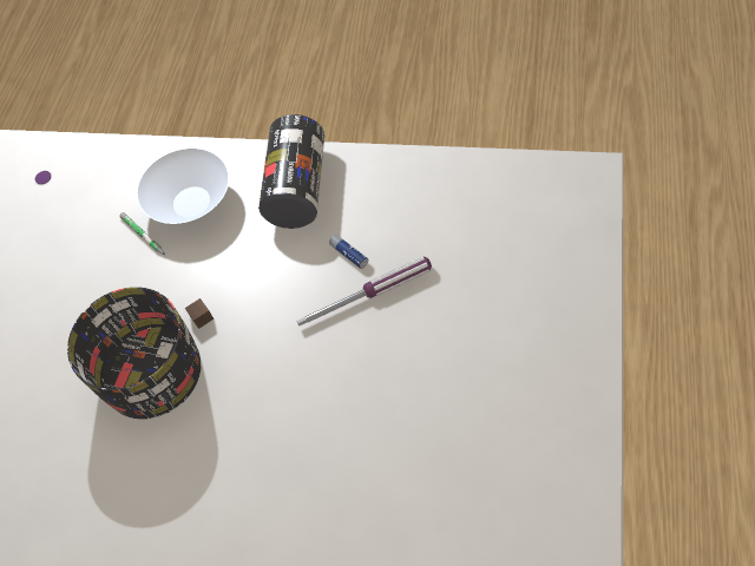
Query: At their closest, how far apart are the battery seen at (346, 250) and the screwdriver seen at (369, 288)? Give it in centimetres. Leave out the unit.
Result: 2.3
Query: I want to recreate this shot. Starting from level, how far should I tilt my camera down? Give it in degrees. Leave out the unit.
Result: 59
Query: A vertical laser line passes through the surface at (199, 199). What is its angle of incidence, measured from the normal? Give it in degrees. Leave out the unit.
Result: 0
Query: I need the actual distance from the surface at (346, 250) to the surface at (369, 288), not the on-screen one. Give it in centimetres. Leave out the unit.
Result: 5.9
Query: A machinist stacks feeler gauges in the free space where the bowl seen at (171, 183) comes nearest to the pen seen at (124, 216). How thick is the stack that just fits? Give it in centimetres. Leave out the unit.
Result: 2.7
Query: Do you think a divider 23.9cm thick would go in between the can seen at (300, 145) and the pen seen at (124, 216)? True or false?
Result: False
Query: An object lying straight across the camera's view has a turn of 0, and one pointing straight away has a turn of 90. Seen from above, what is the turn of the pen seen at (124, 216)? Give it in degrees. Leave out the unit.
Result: 45
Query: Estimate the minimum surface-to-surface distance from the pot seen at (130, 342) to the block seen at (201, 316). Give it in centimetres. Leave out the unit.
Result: 1.2
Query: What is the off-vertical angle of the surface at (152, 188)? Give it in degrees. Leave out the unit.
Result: 42
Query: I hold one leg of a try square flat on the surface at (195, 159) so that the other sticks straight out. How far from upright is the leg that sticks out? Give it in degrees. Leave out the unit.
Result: 50
